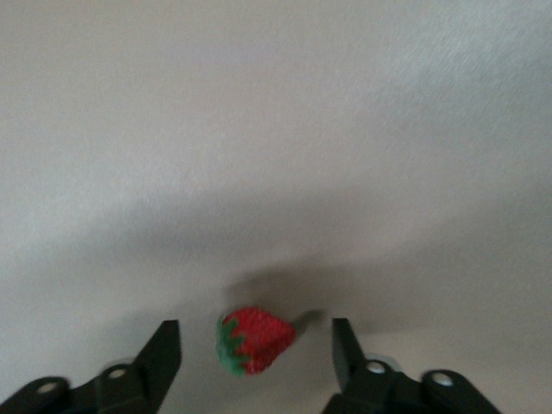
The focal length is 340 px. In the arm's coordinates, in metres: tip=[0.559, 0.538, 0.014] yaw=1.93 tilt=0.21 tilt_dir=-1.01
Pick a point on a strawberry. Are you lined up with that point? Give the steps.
Strawberry: at (252, 336)
Going straight down, the gripper lands at: (257, 326)
Offset right in the image ≈ -0.001 m
Offset up in the image ≈ -0.004 m
Image right, in the arm's axes = (cos(yaw), sin(yaw)) = (cos(1.93), sin(1.93)) = (-0.352, 0.936)
Image up, in the arm's axes = (-sin(yaw), cos(yaw)) = (-0.936, -0.352)
Move = offset right · image right + offset up · image up = -0.001 · (-0.352, 0.936) + (-0.004) · (-0.936, -0.352) = (0.004, 0.000) m
Goal = tip + move = (0.559, 0.538) + (0.004, 0.000) = (0.563, 0.538) m
Length of the move = √(0.004² + 0.000²) = 0.004 m
Lined up (within 0.02 m)? 0.004 < 0.02, so yes
